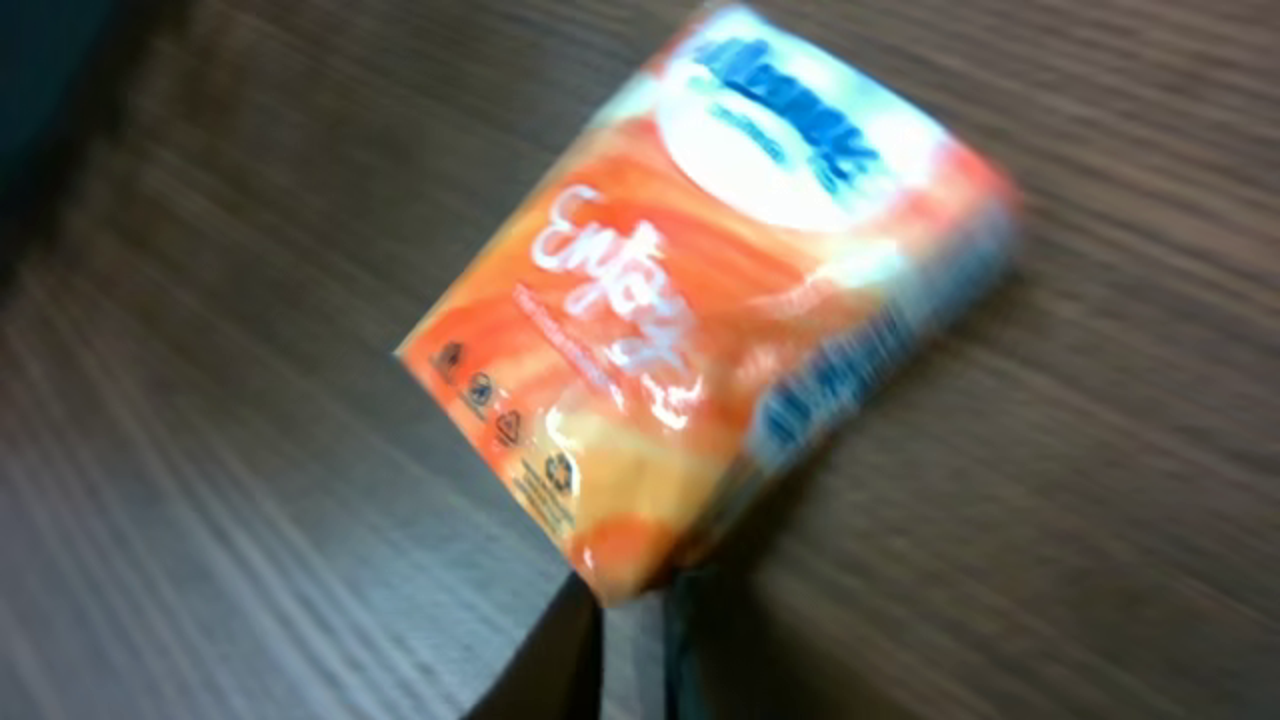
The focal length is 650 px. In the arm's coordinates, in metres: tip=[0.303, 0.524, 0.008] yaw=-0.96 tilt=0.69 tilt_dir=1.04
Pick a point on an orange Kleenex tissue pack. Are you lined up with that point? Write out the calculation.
Orange Kleenex tissue pack: pixel (763, 229)
Spot straight below the gripper: (632, 596)
Gap right in the image ≈ 0.023 m
Gap up in the image ≈ 0.047 m
Image right, in the arm's axes = (cos(yaw), sin(yaw)) = (cos(-0.96), sin(-0.96)) = (0.574, -0.819)
Image up, in the arm's axes = (-sin(yaw), cos(yaw)) = (0.819, 0.574)
Move = gap right × image right + gap up × image up = 0.023 × (0.574, -0.819) + 0.047 × (0.819, 0.574) = (0.052, 0.008) m
Goal = tip + move = (0.303, 0.524) + (0.052, 0.008) = (0.355, 0.532) m
Distance to move = √(0.052² + 0.008²) = 0.053 m
Lined up (within 0.02 m)? 0.053 ≥ 0.02, so no
